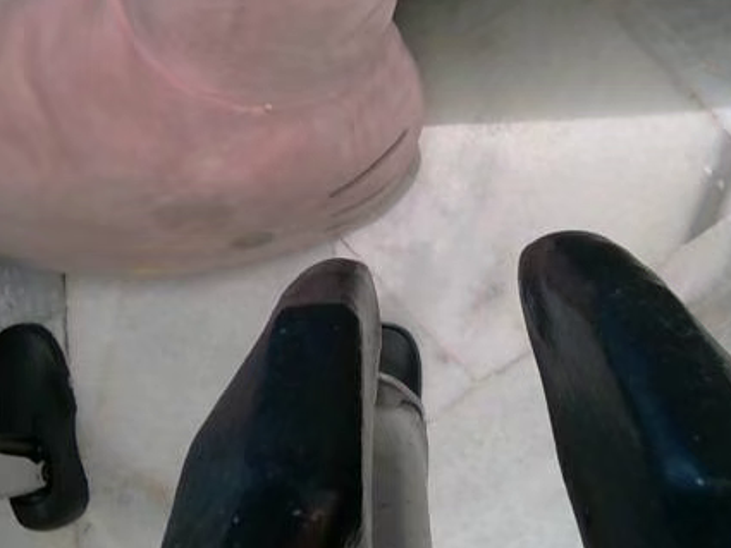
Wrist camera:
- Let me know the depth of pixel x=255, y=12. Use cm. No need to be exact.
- Looks like 29 centimetres.
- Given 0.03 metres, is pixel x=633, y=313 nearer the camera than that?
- No.
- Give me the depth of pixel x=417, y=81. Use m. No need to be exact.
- About 0.48 metres.
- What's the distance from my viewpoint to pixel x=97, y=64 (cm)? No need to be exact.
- I'd estimate 32 centimetres.
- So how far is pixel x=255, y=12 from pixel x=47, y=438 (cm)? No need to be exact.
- It's about 48 centimetres.
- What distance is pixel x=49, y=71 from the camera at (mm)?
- Approximately 331 millimetres.
